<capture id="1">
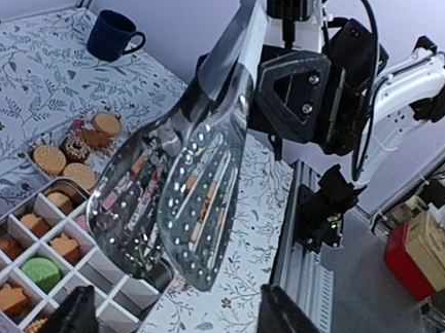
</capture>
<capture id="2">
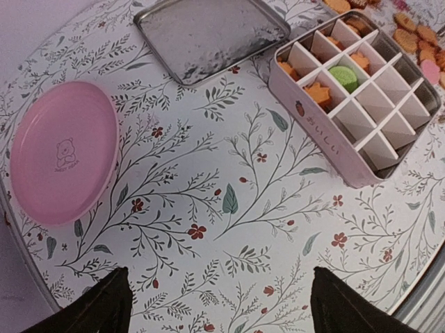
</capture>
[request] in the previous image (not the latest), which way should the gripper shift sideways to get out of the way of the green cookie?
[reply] Right.
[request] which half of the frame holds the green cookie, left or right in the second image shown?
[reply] Right.
